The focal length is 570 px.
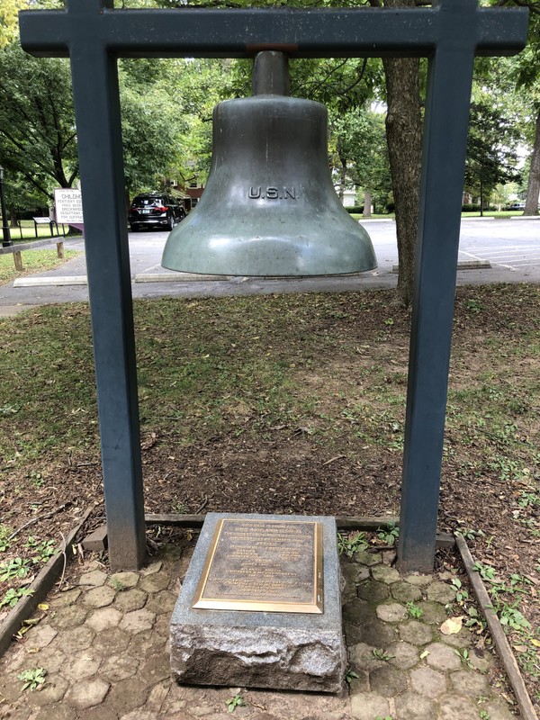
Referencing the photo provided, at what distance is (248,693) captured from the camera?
7.11ft

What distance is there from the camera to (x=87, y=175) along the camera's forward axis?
2.32 meters

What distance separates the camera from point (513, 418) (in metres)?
4.55

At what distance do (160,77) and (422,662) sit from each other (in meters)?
28.9

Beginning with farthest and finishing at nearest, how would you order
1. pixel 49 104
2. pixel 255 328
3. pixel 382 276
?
pixel 49 104 > pixel 382 276 > pixel 255 328

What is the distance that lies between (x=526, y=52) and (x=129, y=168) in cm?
1535

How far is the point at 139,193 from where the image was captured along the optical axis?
2652 cm

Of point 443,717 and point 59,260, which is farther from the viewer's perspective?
point 59,260

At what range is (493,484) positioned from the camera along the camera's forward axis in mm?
3611

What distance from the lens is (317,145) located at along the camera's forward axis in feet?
6.68

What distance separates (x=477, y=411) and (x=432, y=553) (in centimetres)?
216

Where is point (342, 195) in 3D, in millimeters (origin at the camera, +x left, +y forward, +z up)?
(-4934, 38562, 11185)

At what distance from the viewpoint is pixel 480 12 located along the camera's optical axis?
2102 millimetres

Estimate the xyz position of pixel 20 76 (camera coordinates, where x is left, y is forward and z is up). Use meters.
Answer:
(8.57, 19.44, 9.75)

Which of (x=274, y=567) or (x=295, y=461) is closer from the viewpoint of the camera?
(x=274, y=567)

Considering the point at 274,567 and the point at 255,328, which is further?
the point at 255,328

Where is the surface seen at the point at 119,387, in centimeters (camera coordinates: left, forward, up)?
(69, 258, -13)

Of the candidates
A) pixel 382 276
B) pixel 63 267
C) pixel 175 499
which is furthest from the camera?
pixel 63 267

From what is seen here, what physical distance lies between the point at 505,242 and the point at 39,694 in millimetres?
17490

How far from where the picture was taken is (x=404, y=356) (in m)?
6.04

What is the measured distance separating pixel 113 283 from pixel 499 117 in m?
37.6

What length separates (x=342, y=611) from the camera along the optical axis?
2598 millimetres

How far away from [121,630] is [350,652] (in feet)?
3.25
